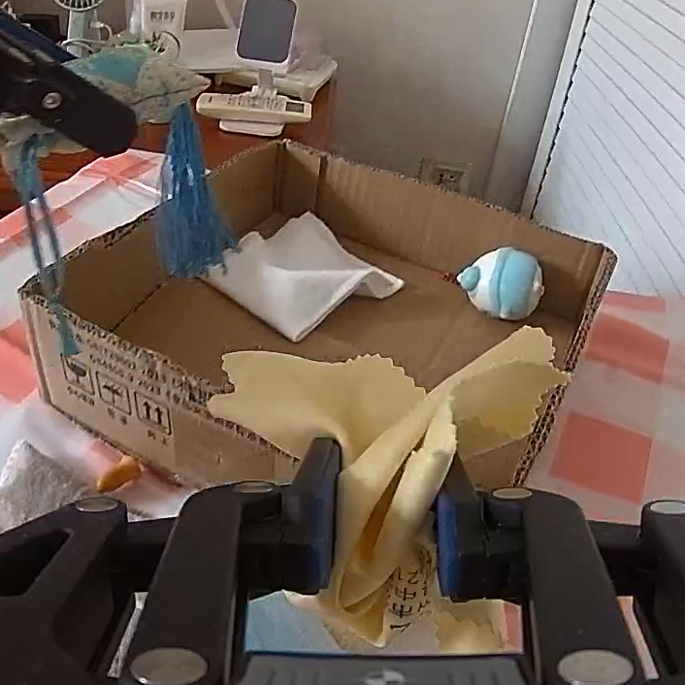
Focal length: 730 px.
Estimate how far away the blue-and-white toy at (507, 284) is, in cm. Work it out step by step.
True span ≈ 4.9 cm
Opposite edges: (475, 306), (539, 263)
Span in the image = sqrt((539 - 475)^2 + (306 - 263)^2) = 77 px
Depth = focal length * true span / span in the image = 730 * 4.9 / 77 = 46.5 cm
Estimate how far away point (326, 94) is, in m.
0.952
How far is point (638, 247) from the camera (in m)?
0.745
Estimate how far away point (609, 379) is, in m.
0.457
